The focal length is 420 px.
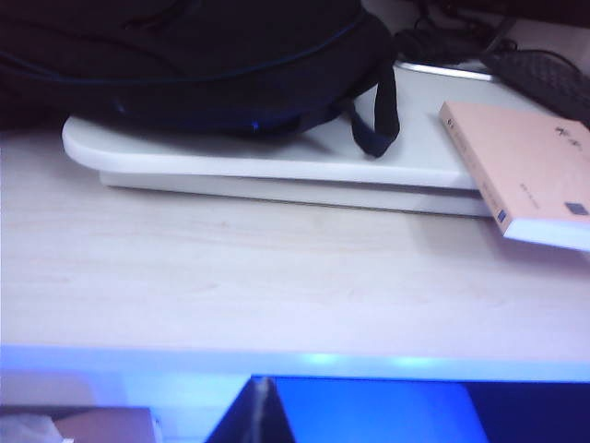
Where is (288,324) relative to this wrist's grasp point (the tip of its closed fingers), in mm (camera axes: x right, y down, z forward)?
(-1, 31, 189)

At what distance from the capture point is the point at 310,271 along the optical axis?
1.065 ft

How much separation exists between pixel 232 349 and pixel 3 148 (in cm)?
29.6

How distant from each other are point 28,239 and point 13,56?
14.2cm

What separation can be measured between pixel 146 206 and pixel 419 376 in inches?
9.87

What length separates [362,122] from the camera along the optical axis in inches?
14.09

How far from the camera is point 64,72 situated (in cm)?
31.5

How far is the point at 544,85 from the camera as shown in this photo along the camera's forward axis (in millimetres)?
563

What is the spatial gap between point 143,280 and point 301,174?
0.15 m

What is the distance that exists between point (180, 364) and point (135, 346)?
29 mm

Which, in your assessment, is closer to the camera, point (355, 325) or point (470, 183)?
point (355, 325)

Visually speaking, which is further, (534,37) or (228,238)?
(534,37)

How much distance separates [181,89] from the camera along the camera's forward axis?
299 millimetres

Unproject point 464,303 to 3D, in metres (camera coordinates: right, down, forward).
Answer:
(0.125, 0.063, 0.326)

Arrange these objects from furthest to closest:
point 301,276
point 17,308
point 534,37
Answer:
1. point 534,37
2. point 301,276
3. point 17,308

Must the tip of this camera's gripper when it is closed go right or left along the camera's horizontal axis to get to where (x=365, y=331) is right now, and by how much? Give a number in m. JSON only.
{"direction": "right", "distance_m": 0.053}

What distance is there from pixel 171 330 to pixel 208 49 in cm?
21.5

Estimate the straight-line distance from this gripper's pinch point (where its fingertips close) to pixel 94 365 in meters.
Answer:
0.20

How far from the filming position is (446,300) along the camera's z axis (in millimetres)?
325

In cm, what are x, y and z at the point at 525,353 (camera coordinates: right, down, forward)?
(15.8, 9.3, 29.9)

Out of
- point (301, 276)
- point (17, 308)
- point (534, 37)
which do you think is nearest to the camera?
point (17, 308)

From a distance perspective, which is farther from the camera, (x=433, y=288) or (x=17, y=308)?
(x=433, y=288)

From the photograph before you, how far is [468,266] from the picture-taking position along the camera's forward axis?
0.36 metres

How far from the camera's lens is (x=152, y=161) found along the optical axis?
1.094 feet

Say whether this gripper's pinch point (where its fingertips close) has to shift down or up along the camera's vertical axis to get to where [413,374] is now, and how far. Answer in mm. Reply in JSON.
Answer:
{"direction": "down", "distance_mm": 65}

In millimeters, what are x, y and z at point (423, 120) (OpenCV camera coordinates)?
(130, -110, 452)

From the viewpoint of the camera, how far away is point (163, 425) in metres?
0.47
